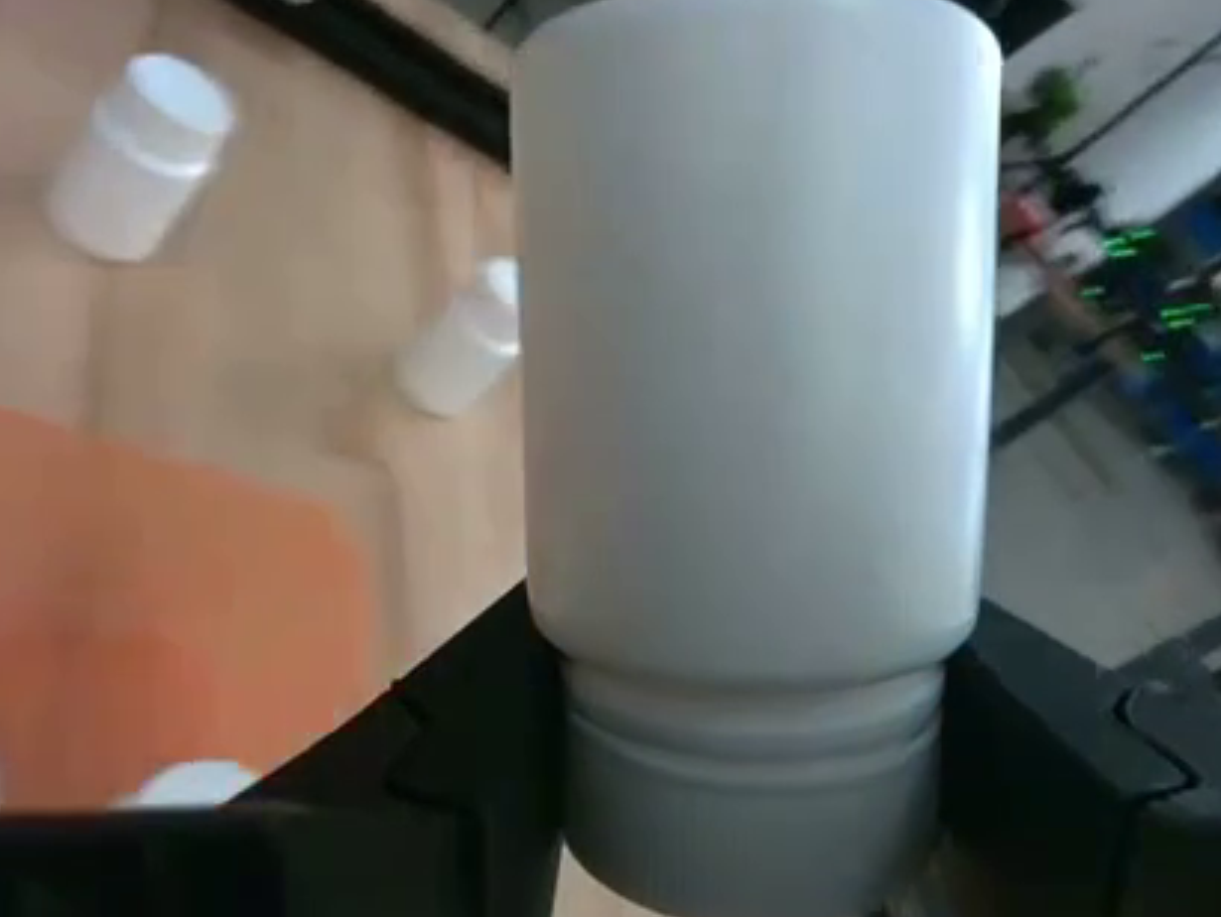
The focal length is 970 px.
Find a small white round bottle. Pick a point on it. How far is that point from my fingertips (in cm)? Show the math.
Where the fingertips would meet: at (756, 624), depth: about 10.9 cm
Small white round bottle: at (141, 162), depth: about 33.3 cm
Ahead = object depth - fingertip depth = 33.3 - 10.9 = 22.4 cm
Right of the fingertips: about -19.1 cm
Down from the fingertips: about -12.1 cm
Total distance = sqrt(ahead^2 + right^2 + down^2) = sqrt(22.4^2 + (-19.1)^2 + (-12.1)^2) = 31.8 cm
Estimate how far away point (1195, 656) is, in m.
2.801
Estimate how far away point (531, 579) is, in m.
0.087
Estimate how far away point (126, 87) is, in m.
0.324
